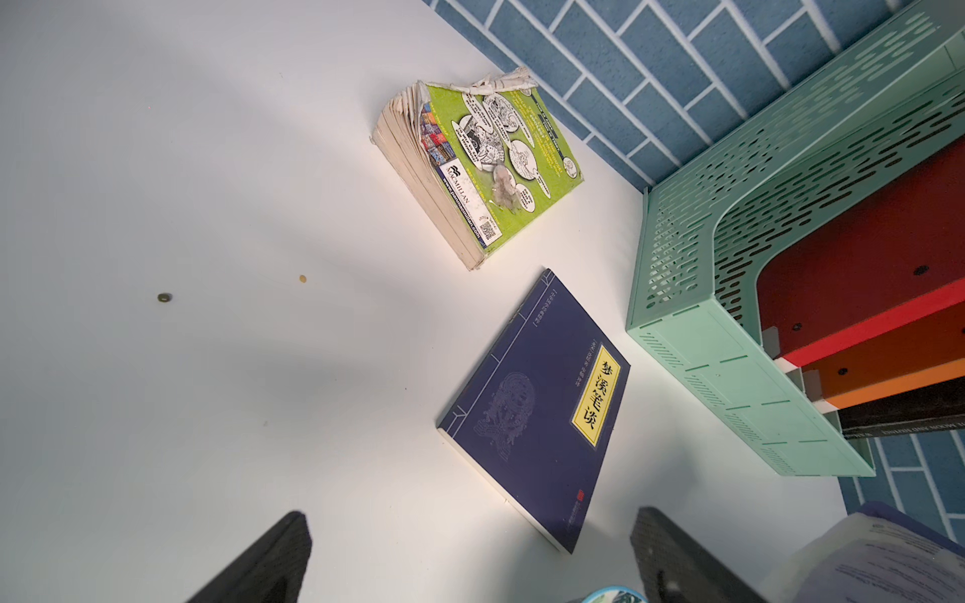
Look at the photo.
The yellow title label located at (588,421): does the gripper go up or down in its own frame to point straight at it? down
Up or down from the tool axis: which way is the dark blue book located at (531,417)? down
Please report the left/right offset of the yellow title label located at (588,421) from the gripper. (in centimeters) right by 10.1 cm
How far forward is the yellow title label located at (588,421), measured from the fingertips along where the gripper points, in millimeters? 162 mm
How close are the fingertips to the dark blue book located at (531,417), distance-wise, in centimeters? 17.5 cm
